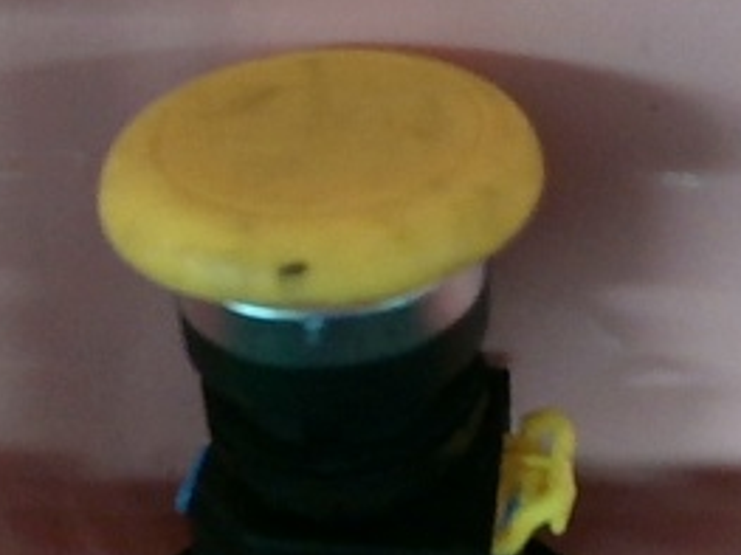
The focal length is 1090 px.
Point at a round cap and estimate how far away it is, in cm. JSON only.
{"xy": [311, 178], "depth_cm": 9.4}
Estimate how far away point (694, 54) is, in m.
0.11
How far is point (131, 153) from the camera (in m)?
0.10
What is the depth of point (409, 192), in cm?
9.2
